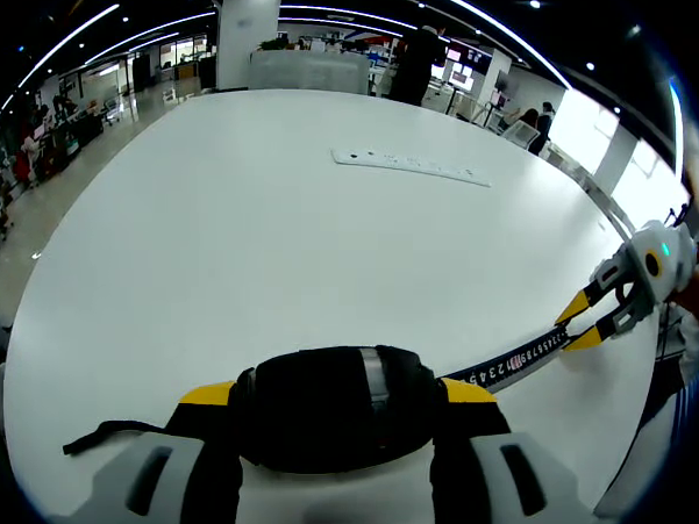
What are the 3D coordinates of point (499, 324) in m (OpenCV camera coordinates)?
(0.139, 0.056, 0.192)

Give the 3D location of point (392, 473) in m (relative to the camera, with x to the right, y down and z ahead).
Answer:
(0.026, 0.127, 0.106)

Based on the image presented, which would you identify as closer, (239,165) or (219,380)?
(219,380)

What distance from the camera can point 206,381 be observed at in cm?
12.5

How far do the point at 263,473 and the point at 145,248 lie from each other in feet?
0.73

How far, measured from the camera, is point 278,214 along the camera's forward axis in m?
0.24

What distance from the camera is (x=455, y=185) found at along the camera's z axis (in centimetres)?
36.0

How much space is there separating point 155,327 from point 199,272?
0.06 meters

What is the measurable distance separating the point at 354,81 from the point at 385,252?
88.8 cm

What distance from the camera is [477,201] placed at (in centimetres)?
34.0

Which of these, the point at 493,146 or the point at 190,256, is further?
the point at 493,146

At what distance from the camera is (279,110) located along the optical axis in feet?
1.64

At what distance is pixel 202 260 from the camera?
0.18 m

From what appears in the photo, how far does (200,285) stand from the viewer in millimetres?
170

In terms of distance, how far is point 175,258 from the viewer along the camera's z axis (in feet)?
0.59

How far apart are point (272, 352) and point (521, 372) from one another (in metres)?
0.20

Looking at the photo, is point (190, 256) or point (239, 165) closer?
point (190, 256)

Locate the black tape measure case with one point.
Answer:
(334,438)
